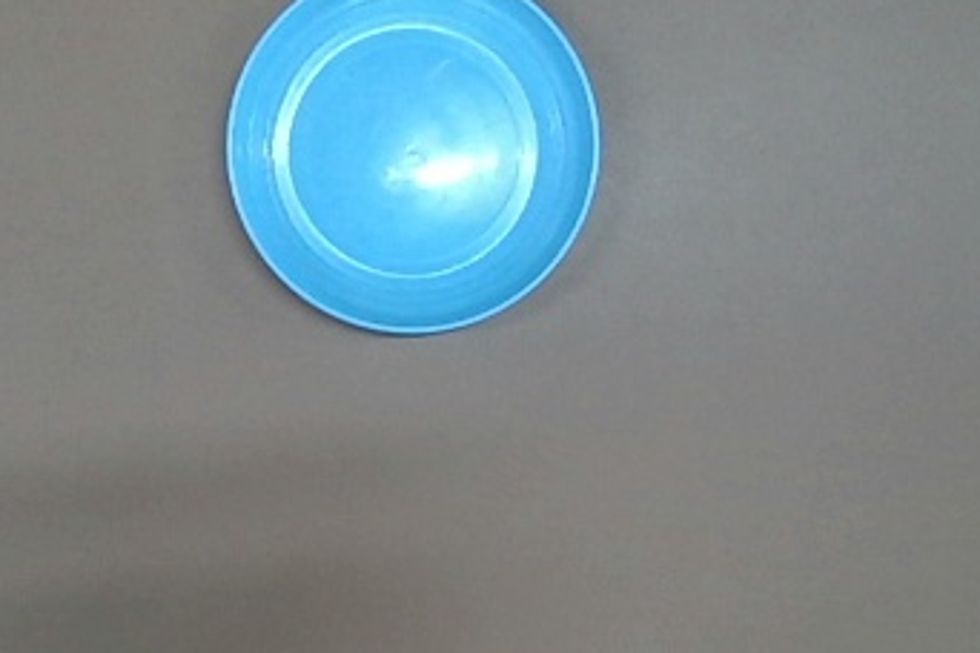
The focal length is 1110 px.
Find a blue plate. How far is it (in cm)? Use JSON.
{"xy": [416, 110], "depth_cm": 60.2}
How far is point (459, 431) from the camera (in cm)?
61.9
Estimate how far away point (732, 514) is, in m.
0.616
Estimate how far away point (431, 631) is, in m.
0.625
